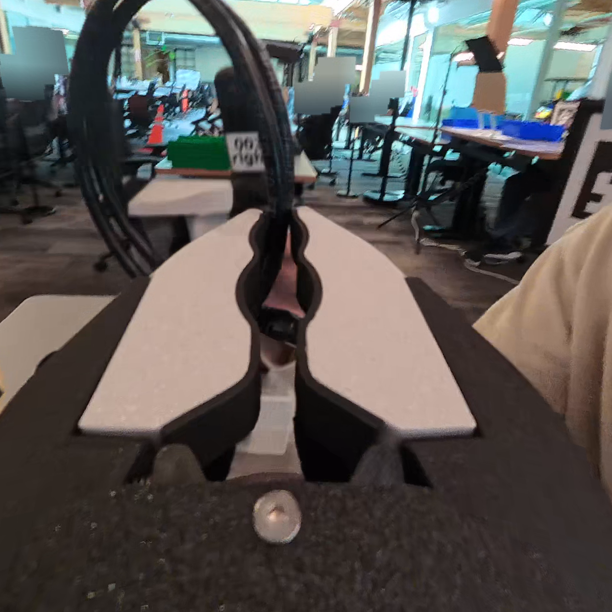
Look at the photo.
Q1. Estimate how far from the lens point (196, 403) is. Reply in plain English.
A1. The estimated depth of point (196, 403) from the camera is 0.069 m.

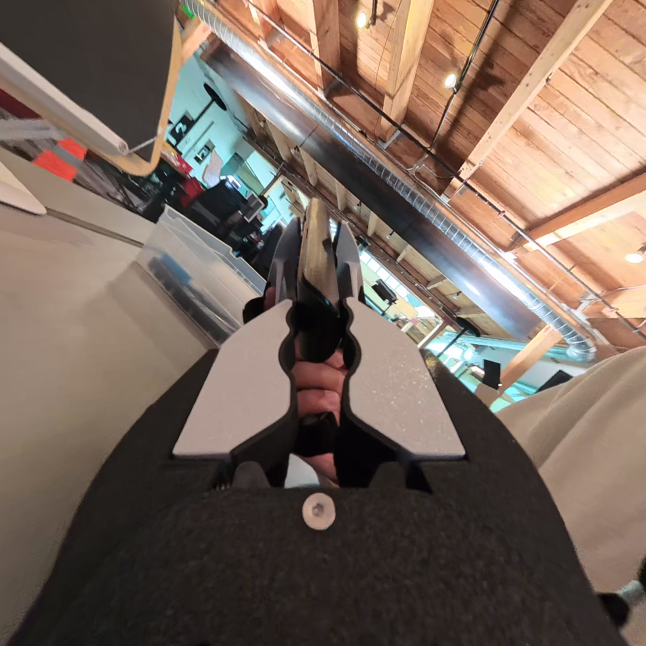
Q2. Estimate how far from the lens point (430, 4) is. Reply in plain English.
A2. The estimated depth of point (430, 4) from the camera is 2.439 m.

